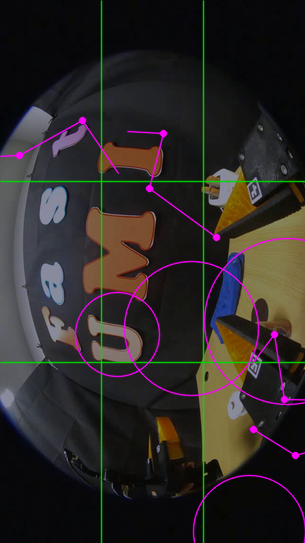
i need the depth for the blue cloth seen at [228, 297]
around 17.8 inches
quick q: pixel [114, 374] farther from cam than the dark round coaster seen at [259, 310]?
yep
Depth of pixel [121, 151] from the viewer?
around 16.4 inches
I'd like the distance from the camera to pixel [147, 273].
around 20.3 inches
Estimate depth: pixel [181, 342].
around 22.3 inches
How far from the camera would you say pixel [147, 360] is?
around 22.6 inches
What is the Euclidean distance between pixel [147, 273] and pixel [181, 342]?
around 13.0 inches
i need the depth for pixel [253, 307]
around 13.1 inches
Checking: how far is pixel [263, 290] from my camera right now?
around 11.6 inches
